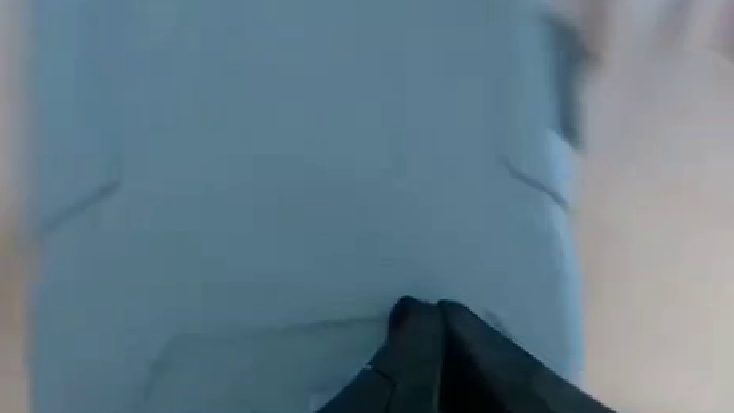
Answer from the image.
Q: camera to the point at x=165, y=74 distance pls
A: 136 millimetres.
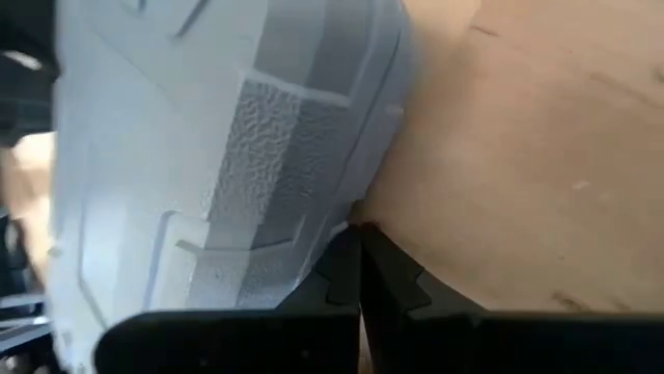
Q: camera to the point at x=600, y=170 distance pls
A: 76 millimetres.
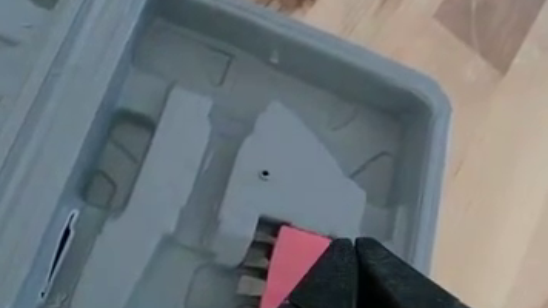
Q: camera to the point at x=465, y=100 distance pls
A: 217 millimetres.
